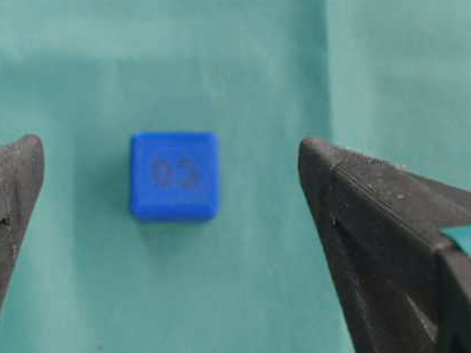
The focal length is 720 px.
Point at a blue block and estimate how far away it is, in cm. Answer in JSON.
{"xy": [174, 174], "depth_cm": 32.1}
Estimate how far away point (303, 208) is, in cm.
35.8
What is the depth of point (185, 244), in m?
0.353
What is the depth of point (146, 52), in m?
0.374
